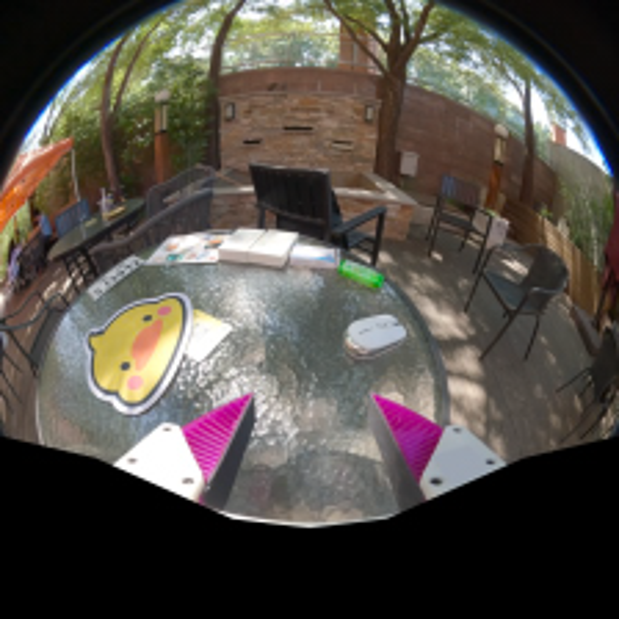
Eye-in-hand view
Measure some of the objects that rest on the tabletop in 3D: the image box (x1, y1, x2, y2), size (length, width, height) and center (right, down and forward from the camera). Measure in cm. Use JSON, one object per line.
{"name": "white computer mouse", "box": [345, 315, 406, 356], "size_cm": [9.4, 5.7, 2.1], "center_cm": [9.5, 4.1, 34.6]}

